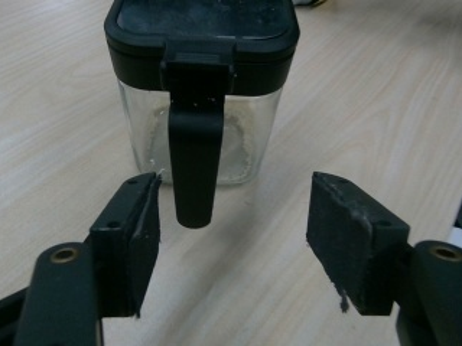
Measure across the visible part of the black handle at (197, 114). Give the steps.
True size ≈ 7.1 cm
Opposite edges: (197, 39), (197, 227)
Size in pixels = 227 - 39 = 188 px
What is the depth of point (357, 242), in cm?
7.6
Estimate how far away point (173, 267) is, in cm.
15.0
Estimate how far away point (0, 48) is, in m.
0.253
